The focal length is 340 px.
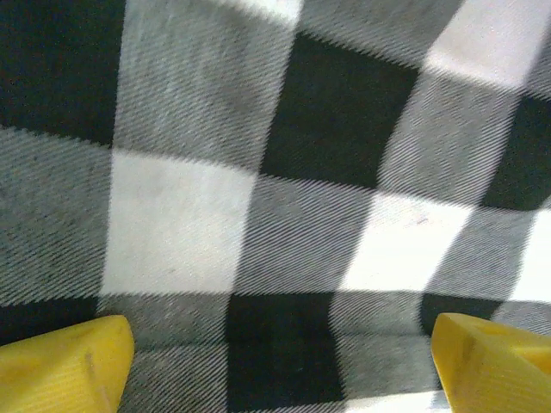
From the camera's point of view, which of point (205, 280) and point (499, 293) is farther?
point (499, 293)

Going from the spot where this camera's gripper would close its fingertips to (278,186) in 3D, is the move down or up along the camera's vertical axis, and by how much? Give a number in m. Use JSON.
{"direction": "up", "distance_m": 0.041}

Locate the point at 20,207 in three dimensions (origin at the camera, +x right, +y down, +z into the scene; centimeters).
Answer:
(-6.2, 0.0, 8.1)

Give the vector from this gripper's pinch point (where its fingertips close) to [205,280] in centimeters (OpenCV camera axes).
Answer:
(-2.3, -1.3, 0.8)

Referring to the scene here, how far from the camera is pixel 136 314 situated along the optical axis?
9.7 cm

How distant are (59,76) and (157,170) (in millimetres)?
29

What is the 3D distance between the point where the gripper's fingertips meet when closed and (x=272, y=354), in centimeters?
2.2

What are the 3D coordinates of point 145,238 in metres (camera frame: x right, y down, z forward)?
(-0.035, 0.009, 0.092)

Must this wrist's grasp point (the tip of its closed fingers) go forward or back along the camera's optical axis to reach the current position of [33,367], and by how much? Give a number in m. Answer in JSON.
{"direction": "back", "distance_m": 0.025}

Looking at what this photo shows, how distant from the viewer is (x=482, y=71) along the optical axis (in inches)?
3.91

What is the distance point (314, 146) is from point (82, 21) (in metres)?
0.062

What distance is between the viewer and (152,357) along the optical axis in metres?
0.100

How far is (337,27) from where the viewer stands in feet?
0.273

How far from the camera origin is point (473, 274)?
5.13 inches

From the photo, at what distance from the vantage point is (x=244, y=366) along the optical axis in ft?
0.349

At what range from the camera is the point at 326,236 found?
109 mm

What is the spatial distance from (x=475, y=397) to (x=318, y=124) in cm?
7.6

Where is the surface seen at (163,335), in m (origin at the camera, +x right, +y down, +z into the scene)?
(-0.034, 0.039, 0.101)

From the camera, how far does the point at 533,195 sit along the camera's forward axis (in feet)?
0.403

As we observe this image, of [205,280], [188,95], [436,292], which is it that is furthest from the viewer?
[436,292]

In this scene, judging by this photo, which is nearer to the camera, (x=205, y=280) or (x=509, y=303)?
(x=205, y=280)

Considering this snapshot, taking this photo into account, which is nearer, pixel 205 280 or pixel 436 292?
pixel 205 280

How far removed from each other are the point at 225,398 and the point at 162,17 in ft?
0.341

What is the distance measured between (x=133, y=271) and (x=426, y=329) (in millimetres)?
111

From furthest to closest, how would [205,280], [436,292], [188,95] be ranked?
[436,292]
[205,280]
[188,95]

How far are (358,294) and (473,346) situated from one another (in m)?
0.046

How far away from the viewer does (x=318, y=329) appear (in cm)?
11.8
